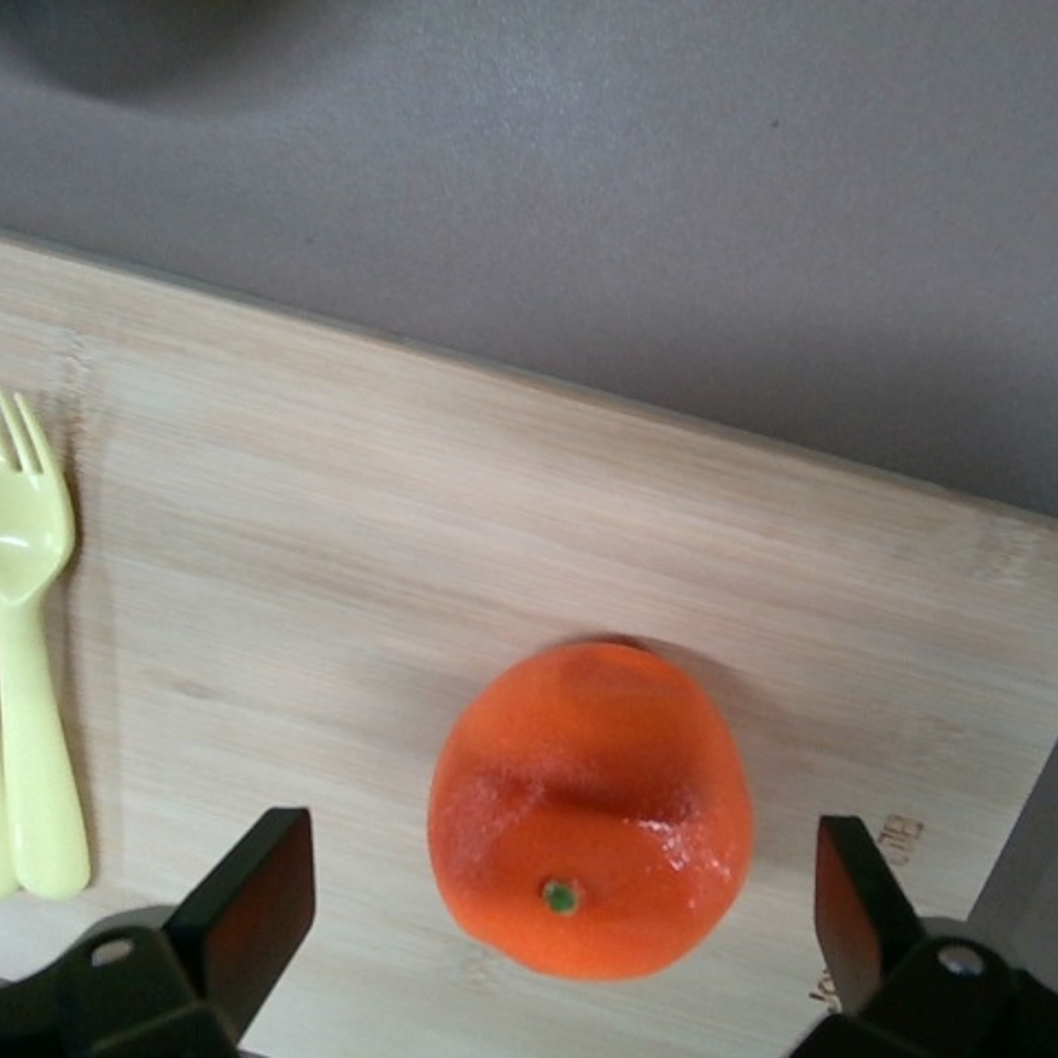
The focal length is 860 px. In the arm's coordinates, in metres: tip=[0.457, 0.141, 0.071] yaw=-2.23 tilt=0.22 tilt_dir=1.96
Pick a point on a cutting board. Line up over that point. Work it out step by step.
Cutting board: pixel (459, 618)
Spot straight below the gripper: (575, 826)
Error right in the picture ≈ -0.037 m
Error up in the picture ≈ 0.025 m
Picture right, in the arm's axes = (cos(yaw), sin(yaw)) = (cos(-2.23), sin(-2.23)) = (-0.612, -0.790)
Picture up, in the arm's axes = (-sin(yaw), cos(yaw)) = (0.790, -0.612)
Move = error right × picture right + error up × picture up = -0.037 × (-0.612, -0.790) + 0.025 × (0.790, -0.612) = (0.042, 0.014) m
New position = tip + move = (0.457, 0.141) + (0.042, 0.014) = (0.499, 0.155) m
Length of the move = √(0.042² + 0.014²) = 0.044 m
Lined up before moving (within 0.02 m)? 0.044 ≥ 0.02, so no
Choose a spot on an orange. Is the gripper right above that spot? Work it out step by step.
Orange: pixel (591, 810)
Spot straight below the gripper: (575, 826)
Error right in the picture ≈ 0.004 m
Error up in the picture ≈ 0.003 m
Picture right, in the arm's axes = (cos(yaw), sin(yaw)) = (cos(-2.23), sin(-2.23)) = (-0.612, -0.790)
Picture up, in the arm's axes = (-sin(yaw), cos(yaw)) = (0.790, -0.612)
Move = error right × picture right + error up × picture up = 0.004 × (-0.612, -0.790) + 0.003 × (0.790, -0.612) = (0.000, -0.005) m
New position = tip + move = (0.457, 0.141) + (0.000, -0.005) = (0.457, 0.136) m
Length of the move = √(0.000² + (-0.005)²) = 0.005 m
Lined up (within 0.02 m)? 0.005 < 0.02, so yes
